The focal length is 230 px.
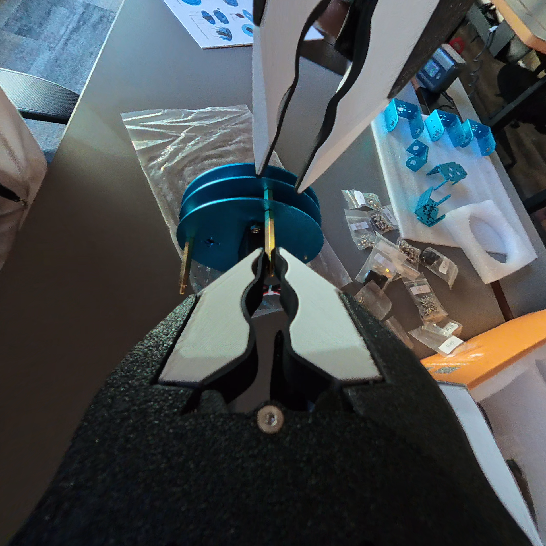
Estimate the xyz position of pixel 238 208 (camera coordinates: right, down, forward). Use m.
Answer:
(-0.023, -0.042, 0.150)

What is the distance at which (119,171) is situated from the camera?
25.8 centimetres

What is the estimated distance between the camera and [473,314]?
0.31 metres

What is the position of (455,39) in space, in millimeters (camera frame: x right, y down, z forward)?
(1666, -2128, 2091)

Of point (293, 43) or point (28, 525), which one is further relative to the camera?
point (293, 43)

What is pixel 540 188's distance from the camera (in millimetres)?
2086

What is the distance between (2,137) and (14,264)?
121 millimetres

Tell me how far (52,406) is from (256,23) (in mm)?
273

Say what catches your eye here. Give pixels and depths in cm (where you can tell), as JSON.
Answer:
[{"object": "clear plastic bag", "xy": [183, 138]}, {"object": "orange box", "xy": [487, 348], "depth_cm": 22.5}, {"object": "printed sheet", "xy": [212, 23], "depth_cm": 40.7}]

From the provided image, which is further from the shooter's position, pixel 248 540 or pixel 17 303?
pixel 17 303

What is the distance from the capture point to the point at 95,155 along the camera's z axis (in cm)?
25.8

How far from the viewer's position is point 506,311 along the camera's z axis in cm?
33.2

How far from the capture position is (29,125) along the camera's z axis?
1.08 meters

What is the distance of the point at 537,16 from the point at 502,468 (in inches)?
79.70

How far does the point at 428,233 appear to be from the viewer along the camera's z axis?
1.131 feet

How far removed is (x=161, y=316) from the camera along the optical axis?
0.21 metres

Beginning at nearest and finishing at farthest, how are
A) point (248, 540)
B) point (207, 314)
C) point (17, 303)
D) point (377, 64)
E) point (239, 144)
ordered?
point (248, 540)
point (207, 314)
point (377, 64)
point (17, 303)
point (239, 144)

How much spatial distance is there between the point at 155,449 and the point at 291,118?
0.43m
